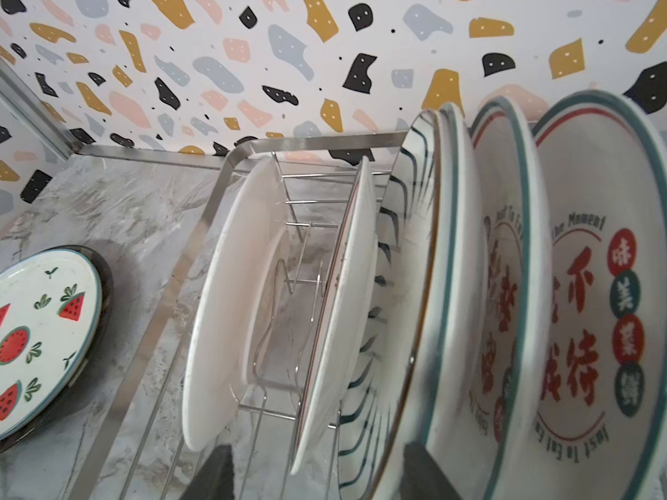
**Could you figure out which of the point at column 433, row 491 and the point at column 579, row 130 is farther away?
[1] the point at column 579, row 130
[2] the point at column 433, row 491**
1

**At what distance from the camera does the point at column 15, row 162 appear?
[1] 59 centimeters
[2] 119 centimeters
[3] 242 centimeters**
1

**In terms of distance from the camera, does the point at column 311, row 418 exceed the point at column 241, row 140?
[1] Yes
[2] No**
2

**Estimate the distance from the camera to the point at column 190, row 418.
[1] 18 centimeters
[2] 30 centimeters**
1

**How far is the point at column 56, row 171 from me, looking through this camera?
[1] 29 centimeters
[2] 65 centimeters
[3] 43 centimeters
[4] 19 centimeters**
2

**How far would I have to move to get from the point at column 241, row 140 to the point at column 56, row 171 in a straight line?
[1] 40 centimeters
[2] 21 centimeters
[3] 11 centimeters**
1

